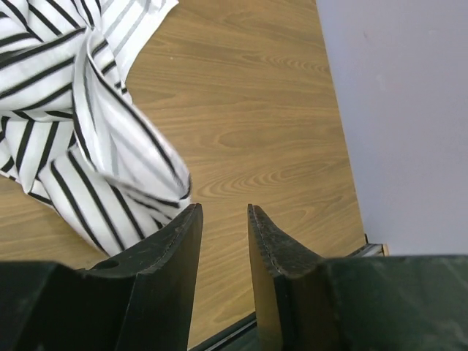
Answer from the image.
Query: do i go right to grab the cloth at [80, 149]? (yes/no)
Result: no
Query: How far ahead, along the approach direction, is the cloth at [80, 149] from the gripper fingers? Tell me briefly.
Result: 0.106 m.
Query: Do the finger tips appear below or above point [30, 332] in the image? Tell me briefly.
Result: The finger tips appear above point [30, 332] in the image.
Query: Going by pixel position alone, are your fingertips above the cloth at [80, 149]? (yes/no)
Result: No.
